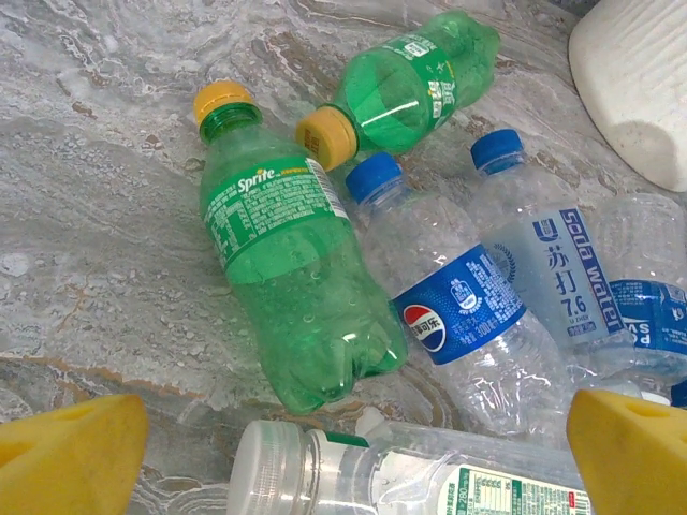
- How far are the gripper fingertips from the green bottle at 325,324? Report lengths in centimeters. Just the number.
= 6.8
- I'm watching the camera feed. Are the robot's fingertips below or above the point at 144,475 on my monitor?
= Above.
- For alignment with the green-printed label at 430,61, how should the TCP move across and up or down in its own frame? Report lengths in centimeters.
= 4.2 to the right, 7.0 up
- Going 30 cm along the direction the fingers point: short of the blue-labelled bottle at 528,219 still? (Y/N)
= N.
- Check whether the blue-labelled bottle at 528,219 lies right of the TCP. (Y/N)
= Y.
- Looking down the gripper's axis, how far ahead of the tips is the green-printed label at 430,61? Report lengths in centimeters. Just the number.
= 18.7
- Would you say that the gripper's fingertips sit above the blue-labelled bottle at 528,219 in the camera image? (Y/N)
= N.
